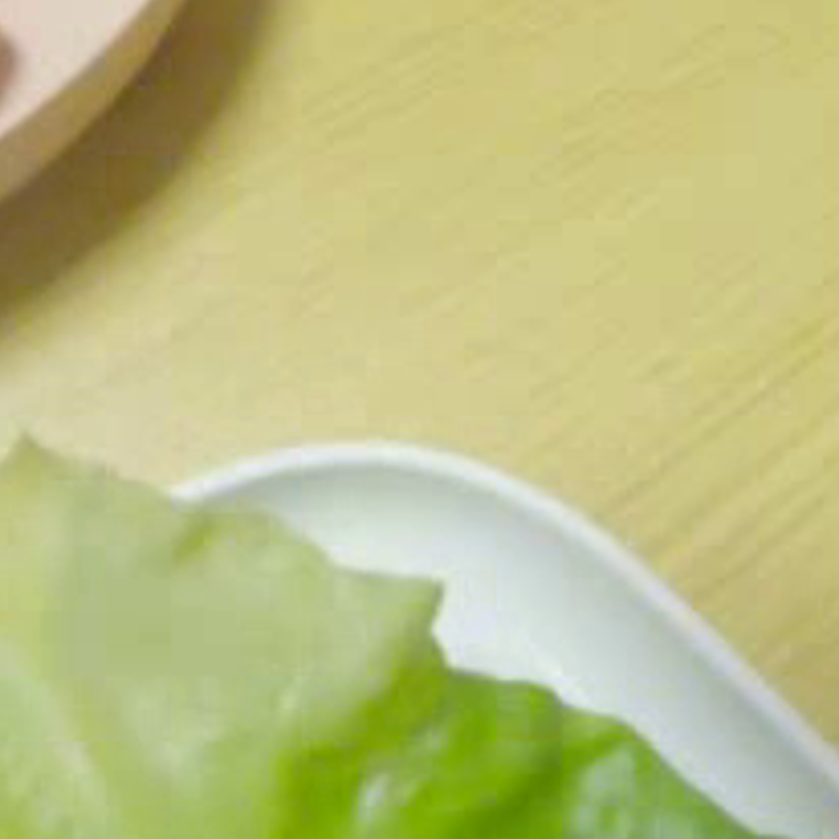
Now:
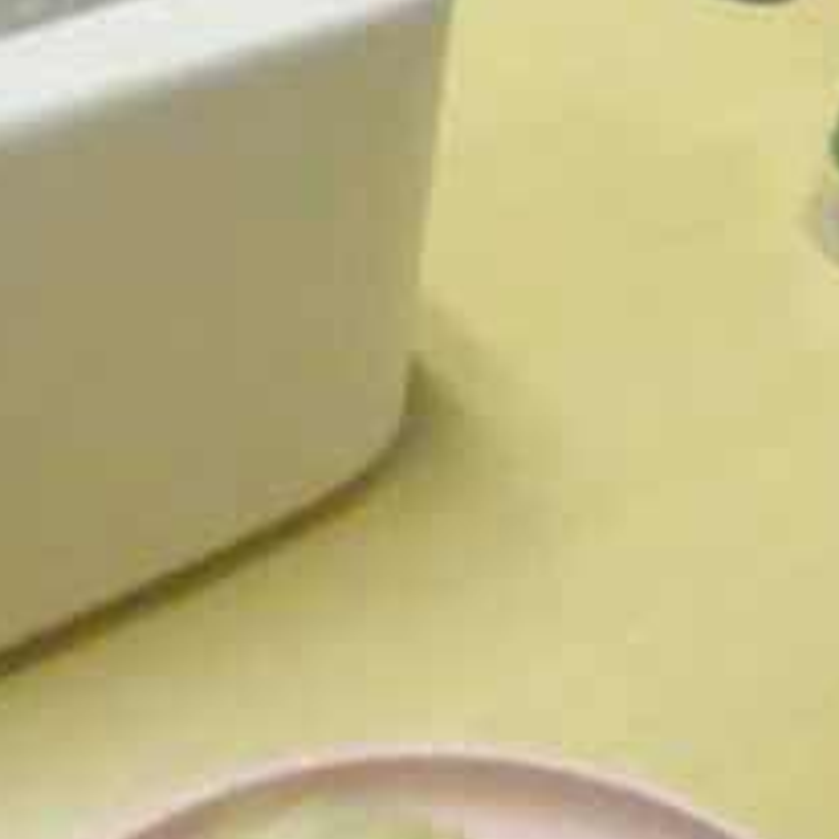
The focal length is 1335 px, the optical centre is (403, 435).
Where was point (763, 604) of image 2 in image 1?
out of view
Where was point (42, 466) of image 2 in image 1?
out of view
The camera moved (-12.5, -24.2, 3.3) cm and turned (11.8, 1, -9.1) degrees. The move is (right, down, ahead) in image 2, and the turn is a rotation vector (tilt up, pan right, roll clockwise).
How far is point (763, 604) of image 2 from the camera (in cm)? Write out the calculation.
Match in image 1: out of view, so can't triangulate
Depth ≈ 34.0 cm
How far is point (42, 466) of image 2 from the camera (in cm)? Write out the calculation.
Match in image 1: out of view, so can't triangulate
Depth ≈ 25.7 cm
